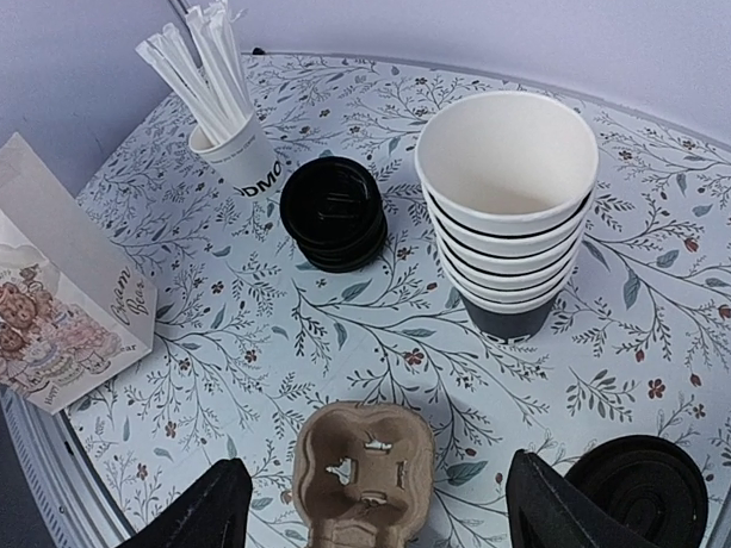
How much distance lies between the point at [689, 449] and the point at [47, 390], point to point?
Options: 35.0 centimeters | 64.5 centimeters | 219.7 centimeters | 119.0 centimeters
64.5 centimeters
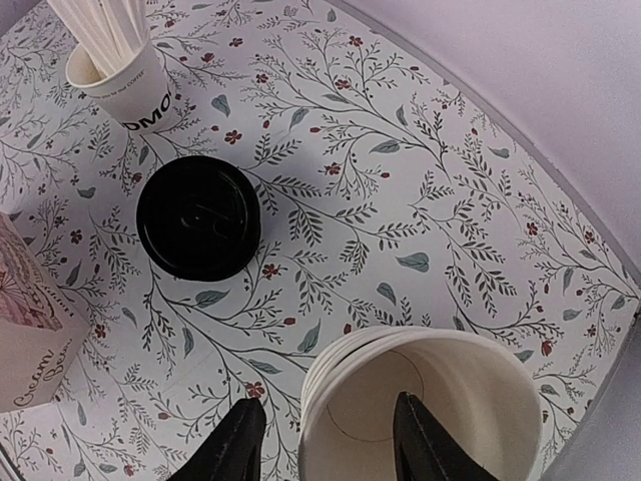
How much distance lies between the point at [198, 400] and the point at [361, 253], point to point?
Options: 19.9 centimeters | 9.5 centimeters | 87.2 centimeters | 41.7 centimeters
19.9 centimeters
